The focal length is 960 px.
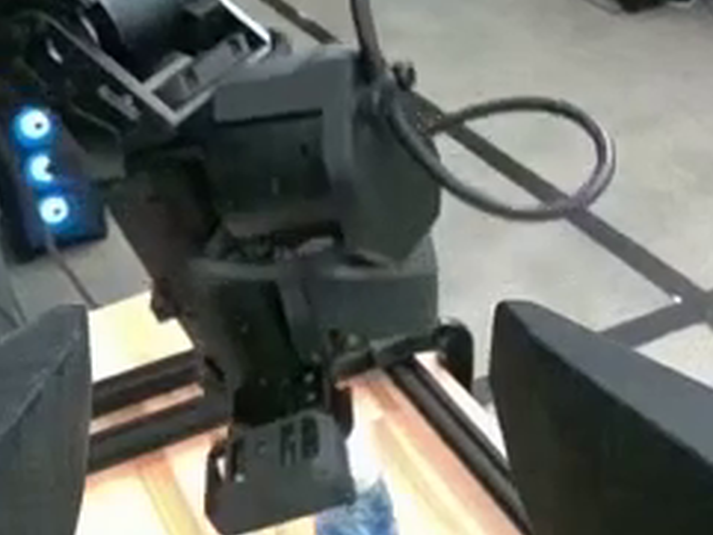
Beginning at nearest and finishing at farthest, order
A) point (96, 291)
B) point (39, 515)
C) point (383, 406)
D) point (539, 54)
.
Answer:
point (39, 515)
point (383, 406)
point (96, 291)
point (539, 54)

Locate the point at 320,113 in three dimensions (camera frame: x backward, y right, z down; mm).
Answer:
(-316, -12, -51)

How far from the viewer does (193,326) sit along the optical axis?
0.40 meters

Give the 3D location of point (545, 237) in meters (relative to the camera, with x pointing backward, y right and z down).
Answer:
(-2.449, 0.454, -0.078)

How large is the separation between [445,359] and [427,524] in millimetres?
157

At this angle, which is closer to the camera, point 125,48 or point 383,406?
point 125,48

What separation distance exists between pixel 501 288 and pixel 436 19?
5.402 ft

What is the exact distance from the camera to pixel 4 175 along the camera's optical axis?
7.386ft

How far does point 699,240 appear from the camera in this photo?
7.937 feet

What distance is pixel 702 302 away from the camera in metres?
2.23

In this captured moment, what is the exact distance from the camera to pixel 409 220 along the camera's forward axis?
357 millimetres

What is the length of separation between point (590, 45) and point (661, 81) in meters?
0.34

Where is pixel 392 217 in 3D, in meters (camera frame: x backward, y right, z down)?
(-0.345, 0.011, -0.018)

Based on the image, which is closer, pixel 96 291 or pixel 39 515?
pixel 39 515

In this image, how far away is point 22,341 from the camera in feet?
0.30

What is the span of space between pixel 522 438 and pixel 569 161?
8.924ft

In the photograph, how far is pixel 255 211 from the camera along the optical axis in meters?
0.34

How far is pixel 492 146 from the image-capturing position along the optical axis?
2.83 metres

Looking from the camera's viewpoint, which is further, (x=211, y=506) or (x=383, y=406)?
(x=383, y=406)

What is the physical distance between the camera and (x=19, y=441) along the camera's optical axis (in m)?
0.07

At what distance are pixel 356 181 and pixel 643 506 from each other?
0.24m

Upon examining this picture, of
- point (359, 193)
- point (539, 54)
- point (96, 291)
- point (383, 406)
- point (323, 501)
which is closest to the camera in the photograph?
point (359, 193)

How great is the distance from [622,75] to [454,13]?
768 mm
